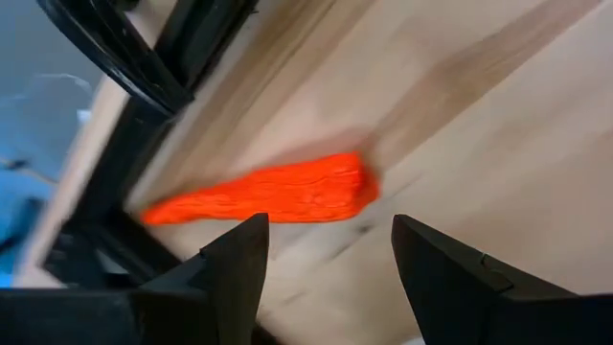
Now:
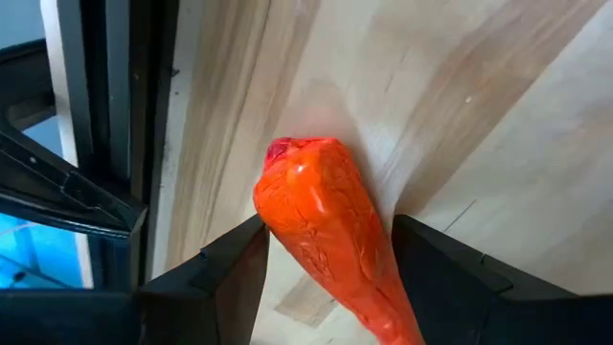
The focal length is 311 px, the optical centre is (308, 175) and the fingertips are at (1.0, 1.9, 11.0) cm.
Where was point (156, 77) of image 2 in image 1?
[246, 7]
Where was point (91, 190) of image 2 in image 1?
[157, 73]
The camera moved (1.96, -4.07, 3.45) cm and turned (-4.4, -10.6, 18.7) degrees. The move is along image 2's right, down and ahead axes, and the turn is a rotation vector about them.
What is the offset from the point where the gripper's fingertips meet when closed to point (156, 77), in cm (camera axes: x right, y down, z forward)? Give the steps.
Match in image 1: (246, 7)
Lens distortion: small
With the camera's turn undone = (246, 7) rotated by (4.4, 10.6, -18.7) degrees = (248, 2)
Parallax in x = 248 − 156 = 92 px
Pixels from centre = 248 − 308 = -60 px
Depth = (focal length × move right − pixels from centre × move ahead) / parallax = (311 × 1.96 − (-60) × 3.45) / 92 = (609.56 − (-207)) / 92 = 816.56 / 92 = 8.9 cm
Right of the camera = (x − centre x) × depth / focal length = (156 − 308) × 8.9 / 311 = -4.3 cm
Down from the camera = (y − centre y) × depth / focal length = (77 − 175) × 8.9 / 311 = -2.8 cm
From the fingertips = (right, down, depth) − fingertips = (-4.3, -2.8, 8.9) − (1.0, 1.9, 11.0) = (-5.3, -4.7, -2.1) cm
Between the fingers? no
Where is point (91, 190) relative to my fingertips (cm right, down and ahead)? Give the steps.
Match in image 1: (157, 73)
Lens distortion: small
With the camera's turn undone = (157, 73) rotated by (4.4, 10.6, -18.7) degrees = (193, 98)
Parallax in x = 193 − 91 = 102 px
Pixels from centre = 193 − 308 = -115 px
Depth = (focal length × move right − pixels from centre × move ahead) / parallax = (311 × 1.96 − (-115) × 3.45) / 102 = (609.56 − (-396.75)) / 102 = 1006.31 / 102 = 9.9 cm
Right of the camera = (x − centre x) × depth / focal length = (91 − 308) × 9.9 / 311 = -6.9 cm
Down from the camera = (y − centre y) × depth / focal length = (190 − 175) × 9.9 / 311 = 0.5 cm
From the fingertips = (right, down, depth) − fingertips = (-6.9, 0.5, 9.9) − (1.0, 1.9, 11.0) = (-7.9, -1.4, -1.1) cm
Between the fingers? no
